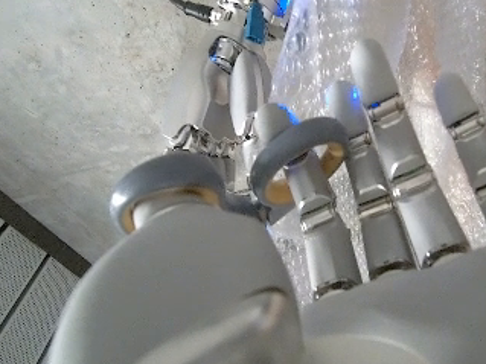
<question>Of the spot at pixel (70, 244) and the spot at pixel (217, 112), which one is farther from the camera? Answer in JSON.</question>
<answer>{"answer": "spot at pixel (70, 244)"}</answer>
<question>From this vantage point, how far off is the spot at pixel (163, 16) (millimeters)? Answer in JSON.</question>
<answer>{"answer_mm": 962}</answer>
<question>Checking: how far is the spot at pixel (209, 148) from my camera right now (millimeters)? Answer in JSON.</question>
<answer>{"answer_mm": 324}</answer>
<question>For this image, is the camera closer to the spot at pixel (28, 343) or not, when compared with the spot at pixel (156, 101)? Answer in JSON.</question>
<answer>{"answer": false}</answer>
<question>Find the depth of the spot at pixel (26, 209). I need it in millimeters. Answer in JSON.</question>
<answer>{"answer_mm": 1631}</answer>
